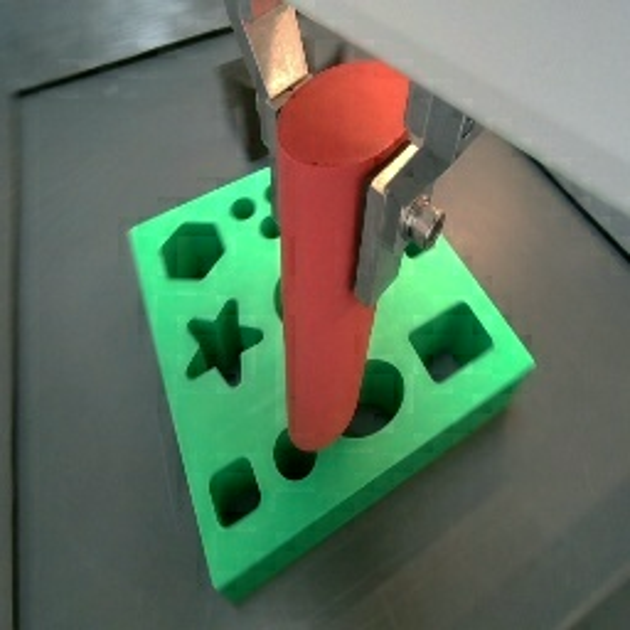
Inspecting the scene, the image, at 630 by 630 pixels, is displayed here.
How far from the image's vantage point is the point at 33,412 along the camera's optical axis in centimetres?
30.4

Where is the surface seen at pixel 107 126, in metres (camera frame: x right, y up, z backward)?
(-0.247, 0.177, -0.471)

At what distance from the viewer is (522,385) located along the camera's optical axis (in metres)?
0.31

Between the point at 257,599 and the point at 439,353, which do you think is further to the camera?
the point at 439,353

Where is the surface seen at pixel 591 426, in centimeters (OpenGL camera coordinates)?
(21.5, -6.2, -28.9)

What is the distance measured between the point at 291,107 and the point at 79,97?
1.662 ft

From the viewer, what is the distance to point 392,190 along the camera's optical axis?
10.8cm

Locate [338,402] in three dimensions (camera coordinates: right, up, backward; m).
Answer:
(0.015, -0.032, -0.194)

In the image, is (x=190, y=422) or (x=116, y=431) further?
(x=116, y=431)

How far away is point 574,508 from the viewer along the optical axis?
10.40 inches

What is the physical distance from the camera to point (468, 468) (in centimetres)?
27.7

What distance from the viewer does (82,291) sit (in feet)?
1.17

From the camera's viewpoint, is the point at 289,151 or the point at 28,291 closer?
the point at 289,151

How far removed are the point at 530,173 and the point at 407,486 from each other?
0.31 meters

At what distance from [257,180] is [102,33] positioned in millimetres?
403

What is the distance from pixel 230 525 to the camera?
9.99 inches

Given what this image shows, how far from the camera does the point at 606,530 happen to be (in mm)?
258

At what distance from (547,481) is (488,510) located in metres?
0.05

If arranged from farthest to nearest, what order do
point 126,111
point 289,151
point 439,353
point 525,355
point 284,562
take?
point 126,111
point 439,353
point 525,355
point 284,562
point 289,151

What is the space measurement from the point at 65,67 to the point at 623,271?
69.5 centimetres

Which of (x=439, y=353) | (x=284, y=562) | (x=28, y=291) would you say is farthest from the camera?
(x=28, y=291)

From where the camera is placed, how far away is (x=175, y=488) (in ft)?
0.90

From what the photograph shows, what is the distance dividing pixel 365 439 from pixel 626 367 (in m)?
0.24
